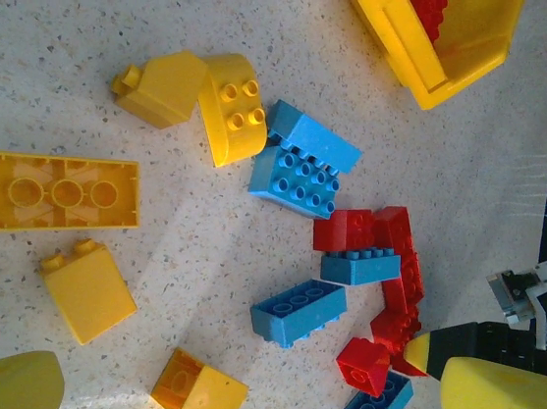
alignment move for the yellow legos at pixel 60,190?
Translate 0.083 meters left and 0.015 meters up.
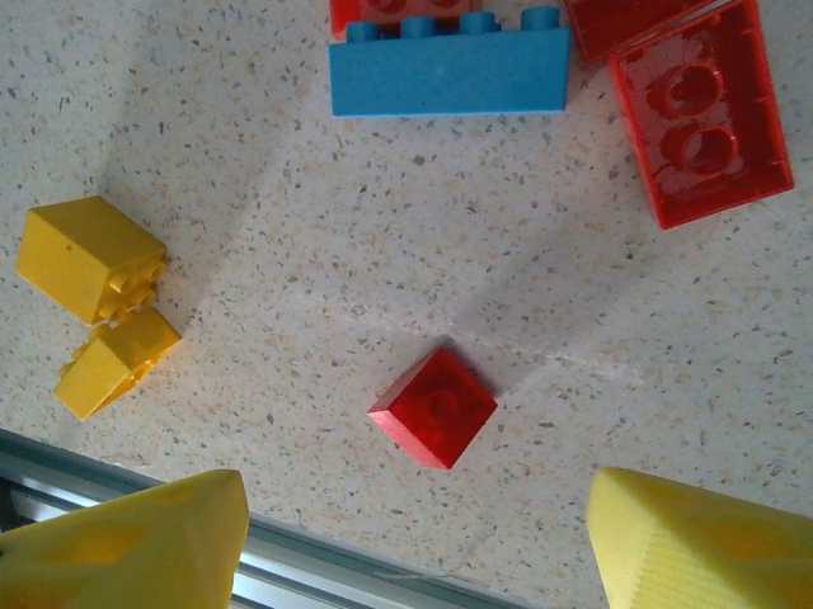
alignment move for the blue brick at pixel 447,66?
Translate 0.008 meters right and 0.072 meters up.
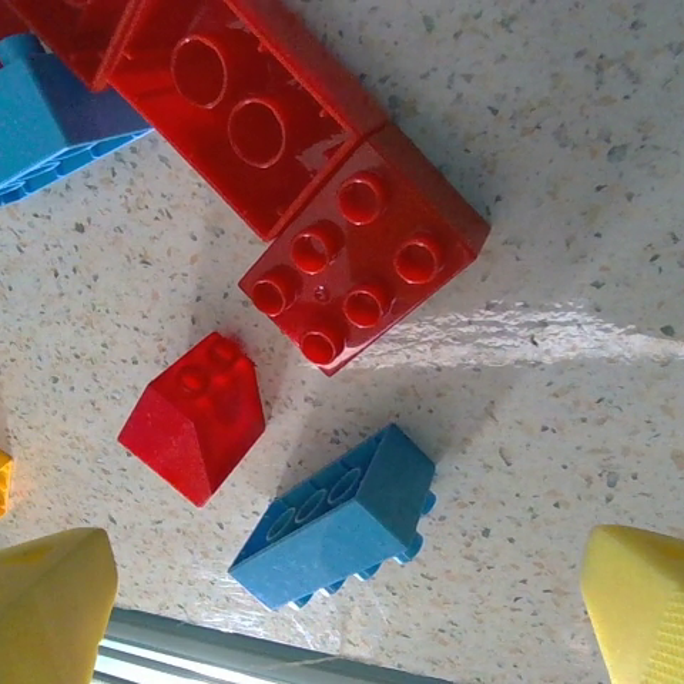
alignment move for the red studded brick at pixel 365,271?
Translate 0.004 meters right and 0.035 meters up.
